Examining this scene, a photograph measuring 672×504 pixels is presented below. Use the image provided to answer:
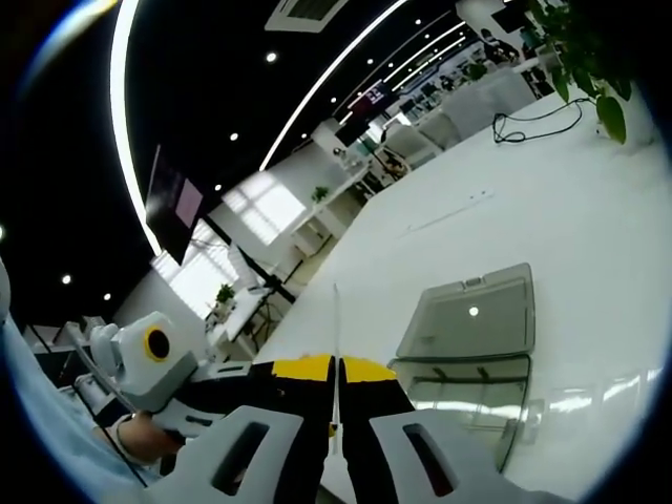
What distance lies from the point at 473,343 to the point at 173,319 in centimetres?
494.1

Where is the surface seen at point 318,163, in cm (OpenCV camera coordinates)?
(-50.0, -258.5, 575.2)

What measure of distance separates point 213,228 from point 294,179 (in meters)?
4.958

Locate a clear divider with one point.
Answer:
[336,314]

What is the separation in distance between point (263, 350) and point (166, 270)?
4.486 metres

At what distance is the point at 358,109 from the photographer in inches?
88.93

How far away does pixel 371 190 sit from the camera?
386.1 centimetres

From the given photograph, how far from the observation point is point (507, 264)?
0.798 feet

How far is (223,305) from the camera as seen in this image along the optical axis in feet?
9.630

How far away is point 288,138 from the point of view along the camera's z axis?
16.285ft

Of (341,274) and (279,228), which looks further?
(279,228)

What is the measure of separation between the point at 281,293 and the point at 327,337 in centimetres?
60.9

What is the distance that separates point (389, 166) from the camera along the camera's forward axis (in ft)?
11.648

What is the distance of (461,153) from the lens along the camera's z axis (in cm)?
69.6

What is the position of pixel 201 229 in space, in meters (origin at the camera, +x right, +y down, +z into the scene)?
(-3.022, -0.611, 4.272)

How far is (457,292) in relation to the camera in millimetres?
257

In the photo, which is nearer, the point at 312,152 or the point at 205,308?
the point at 205,308

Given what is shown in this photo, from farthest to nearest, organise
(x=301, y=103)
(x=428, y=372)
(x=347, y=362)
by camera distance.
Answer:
(x=301, y=103) > (x=428, y=372) > (x=347, y=362)
